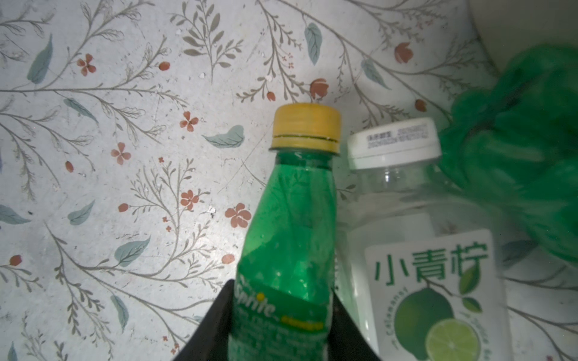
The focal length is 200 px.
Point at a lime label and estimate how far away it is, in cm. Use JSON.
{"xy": [436, 288], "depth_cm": 8.7}
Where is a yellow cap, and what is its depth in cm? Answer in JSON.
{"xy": [306, 131], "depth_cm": 8.1}
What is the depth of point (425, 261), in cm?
8.6
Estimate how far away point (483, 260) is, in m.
0.084
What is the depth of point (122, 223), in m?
0.146
